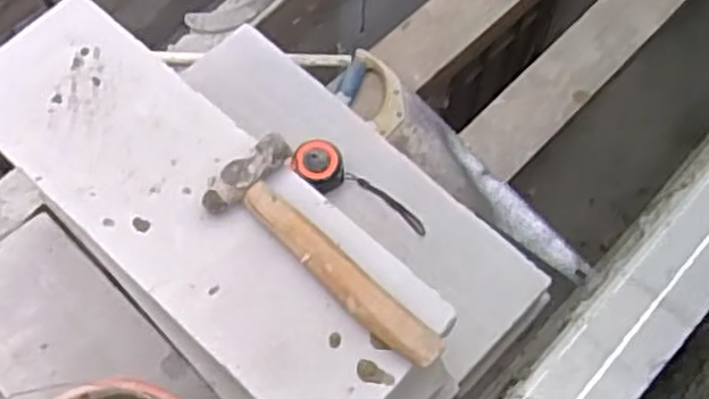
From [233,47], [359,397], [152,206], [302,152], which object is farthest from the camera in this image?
[233,47]

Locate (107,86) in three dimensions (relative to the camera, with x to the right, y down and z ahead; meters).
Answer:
(-0.284, -0.129, 0.886)

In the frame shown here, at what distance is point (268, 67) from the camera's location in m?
1.20

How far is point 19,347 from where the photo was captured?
41.71 inches

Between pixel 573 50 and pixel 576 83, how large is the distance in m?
0.07

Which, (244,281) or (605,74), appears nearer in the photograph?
(244,281)

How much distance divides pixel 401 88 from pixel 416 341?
665mm

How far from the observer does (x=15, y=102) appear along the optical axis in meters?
0.87

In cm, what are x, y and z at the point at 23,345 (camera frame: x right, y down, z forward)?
(-45.6, 20.0, 106.1)

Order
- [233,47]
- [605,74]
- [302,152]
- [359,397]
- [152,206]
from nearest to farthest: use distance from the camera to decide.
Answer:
[359,397]
[152,206]
[302,152]
[233,47]
[605,74]

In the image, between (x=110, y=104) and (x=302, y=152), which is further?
(x=302, y=152)

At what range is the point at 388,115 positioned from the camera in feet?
4.23

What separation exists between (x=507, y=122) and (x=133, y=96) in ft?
2.23

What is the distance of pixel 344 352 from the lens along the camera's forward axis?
2.479ft

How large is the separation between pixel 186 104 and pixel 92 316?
14.85 inches

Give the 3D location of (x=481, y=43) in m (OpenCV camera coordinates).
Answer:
(0.234, -0.288, 1.430)

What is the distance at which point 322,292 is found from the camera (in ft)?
2.55

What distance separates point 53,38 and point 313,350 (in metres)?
0.48

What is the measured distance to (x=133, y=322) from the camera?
3.503 ft

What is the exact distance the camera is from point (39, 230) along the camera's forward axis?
112.9 cm

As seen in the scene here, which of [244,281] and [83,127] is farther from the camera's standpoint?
[83,127]

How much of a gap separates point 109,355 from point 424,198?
481 mm

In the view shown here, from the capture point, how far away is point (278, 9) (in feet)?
5.20
